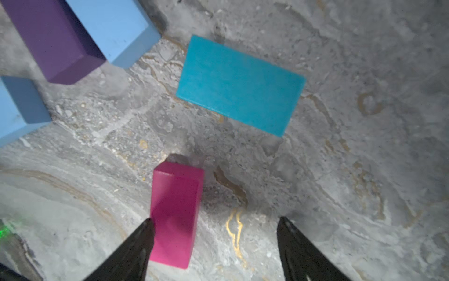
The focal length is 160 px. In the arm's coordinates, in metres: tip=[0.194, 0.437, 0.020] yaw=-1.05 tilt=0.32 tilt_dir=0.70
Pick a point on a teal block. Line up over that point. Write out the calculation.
Teal block: pixel (228, 81)
Spot straight below the gripper: (219, 213)
Offset right in the picture ≈ 0.005 m
Offset up in the picture ≈ 0.079 m
Picture right, in the arm's axes = (cos(yaw), sin(yaw)) = (cos(-1.05), sin(-1.05)) = (0.498, -0.867)
Picture up, in the arm's axes = (-sin(yaw), cos(yaw)) = (0.867, 0.498)
Move = offset right × picture right + offset up × picture up = 0.005 × (0.498, -0.867) + 0.079 × (0.867, 0.498) = (0.071, 0.035) m
Target = tip + move = (0.194, 0.437) + (0.071, 0.035) = (0.265, 0.472) m
Length of the move = √(0.071² + 0.035²) = 0.079 m
Already lined up (within 0.02 m)? 0.079 ≥ 0.02, so no
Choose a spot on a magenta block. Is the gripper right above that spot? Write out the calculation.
Magenta block: pixel (176, 190)
Spot straight below the gripper: (219, 213)
Offset right in the picture ≈ -0.023 m
Offset up in the picture ≈ 0.024 m
Picture right, in the arm's axes = (cos(yaw), sin(yaw)) = (cos(-1.05), sin(-1.05)) = (0.498, -0.867)
Picture up, in the arm's axes = (-sin(yaw), cos(yaw)) = (0.867, 0.498)
Move = offset right × picture right + offset up × picture up = -0.023 × (0.498, -0.867) + 0.024 × (0.867, 0.498) = (0.009, 0.032) m
Target = tip + move = (0.194, 0.437) + (0.009, 0.032) = (0.203, 0.469) m
Length of the move = √(0.009² + 0.032²) = 0.033 m
Lined up (within 0.02 m)? 0.033 ≥ 0.02, so no
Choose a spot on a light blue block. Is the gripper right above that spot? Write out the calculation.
Light blue block: pixel (116, 21)
Spot straight below the gripper: (219, 213)
Offset right in the picture ≈ -0.052 m
Offset up in the picture ≈ 0.106 m
Picture right, in the arm's axes = (cos(yaw), sin(yaw)) = (cos(-1.05), sin(-1.05)) = (0.498, -0.867)
Picture up, in the arm's axes = (-sin(yaw), cos(yaw)) = (0.867, 0.498)
Move = offset right × picture right + offset up × picture up = -0.052 × (0.498, -0.867) + 0.106 × (0.867, 0.498) = (0.066, 0.098) m
Target = tip + move = (0.194, 0.437) + (0.066, 0.098) = (0.260, 0.535) m
Length of the move = √(0.066² + 0.098²) = 0.118 m
Lined up (within 0.02 m)? 0.118 ≥ 0.02, so no
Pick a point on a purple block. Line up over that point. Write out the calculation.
Purple block: pixel (66, 53)
Spot straight below the gripper: (219, 213)
Offset right in the picture ≈ -0.083 m
Offset up in the picture ≈ 0.093 m
Picture right, in the arm's axes = (cos(yaw), sin(yaw)) = (cos(-1.05), sin(-1.05)) = (0.498, -0.867)
Picture up, in the arm's axes = (-sin(yaw), cos(yaw)) = (0.867, 0.498)
Move = offset right × picture right + offset up × picture up = -0.083 × (0.498, -0.867) + 0.093 × (0.867, 0.498) = (0.039, 0.118) m
Target = tip + move = (0.194, 0.437) + (0.039, 0.118) = (0.233, 0.555) m
Length of the move = √(0.039² + 0.118²) = 0.124 m
Already lined up (within 0.02 m)? 0.124 ≥ 0.02, so no
